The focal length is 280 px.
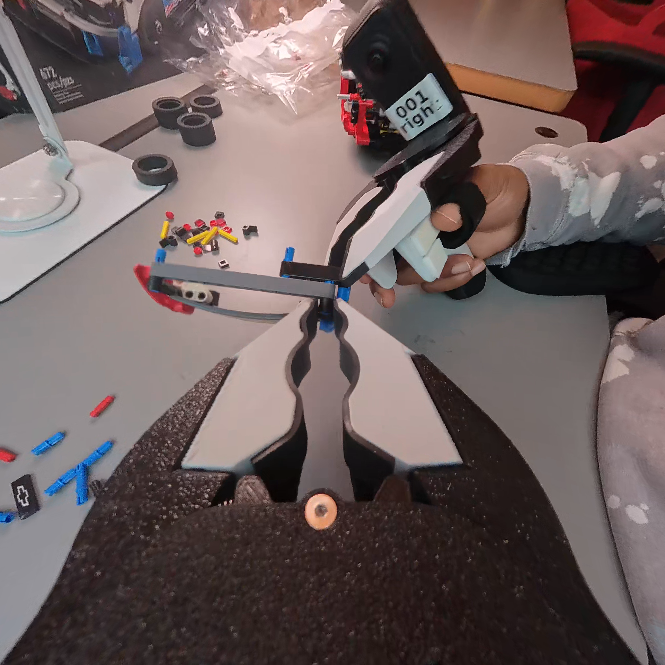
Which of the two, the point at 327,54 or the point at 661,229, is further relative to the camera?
the point at 327,54

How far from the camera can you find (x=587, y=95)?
669 millimetres

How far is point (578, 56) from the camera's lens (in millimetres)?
588

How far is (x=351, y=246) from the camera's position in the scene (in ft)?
0.480

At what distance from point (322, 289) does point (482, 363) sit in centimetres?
16.4

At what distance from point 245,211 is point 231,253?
0.210 ft

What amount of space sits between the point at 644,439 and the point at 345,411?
22.4 centimetres

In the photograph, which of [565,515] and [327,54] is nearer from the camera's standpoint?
[565,515]

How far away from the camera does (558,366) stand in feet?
0.769

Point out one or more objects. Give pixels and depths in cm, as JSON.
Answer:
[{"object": "grey table", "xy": [108, 323], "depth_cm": 22.8}, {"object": "red sub-assembly", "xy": [360, 115], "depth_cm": 33.2}, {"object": "long grey brick-built beam assembly", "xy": [238, 278], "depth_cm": 14.9}]

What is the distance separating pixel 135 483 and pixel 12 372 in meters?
0.238

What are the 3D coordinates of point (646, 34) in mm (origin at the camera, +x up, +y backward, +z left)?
(632, -592, -666)

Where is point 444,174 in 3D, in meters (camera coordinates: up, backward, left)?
(0.085, -0.150, -0.060)

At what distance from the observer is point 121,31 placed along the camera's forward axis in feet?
1.280

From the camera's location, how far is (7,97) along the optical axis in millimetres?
364

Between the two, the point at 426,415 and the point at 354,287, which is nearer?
the point at 426,415

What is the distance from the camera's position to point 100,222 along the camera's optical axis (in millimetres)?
281

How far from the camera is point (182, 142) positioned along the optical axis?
370 millimetres
